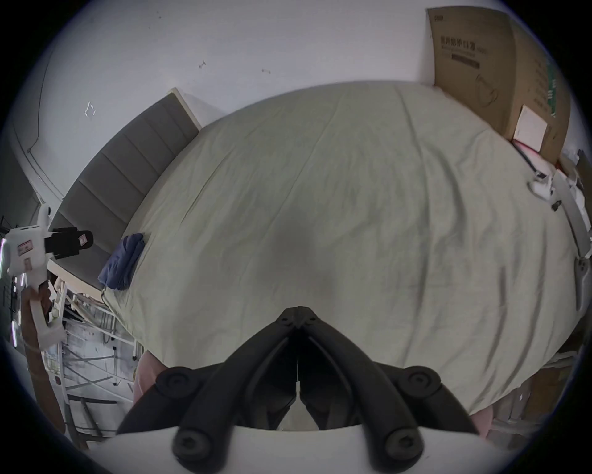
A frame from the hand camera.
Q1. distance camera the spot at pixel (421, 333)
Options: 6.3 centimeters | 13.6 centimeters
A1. 13.6 centimeters

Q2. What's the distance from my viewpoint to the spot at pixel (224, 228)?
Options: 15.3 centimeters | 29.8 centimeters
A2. 29.8 centimeters

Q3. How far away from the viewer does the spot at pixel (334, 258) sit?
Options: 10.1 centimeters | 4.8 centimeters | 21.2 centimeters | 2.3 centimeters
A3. 21.2 centimeters

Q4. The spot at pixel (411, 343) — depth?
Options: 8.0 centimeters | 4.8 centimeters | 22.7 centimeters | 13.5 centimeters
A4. 13.5 centimeters

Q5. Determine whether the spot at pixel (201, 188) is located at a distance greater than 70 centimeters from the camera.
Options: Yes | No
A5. No

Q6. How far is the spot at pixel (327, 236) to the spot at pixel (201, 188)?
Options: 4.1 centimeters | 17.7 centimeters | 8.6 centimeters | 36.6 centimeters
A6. 36.6 centimeters

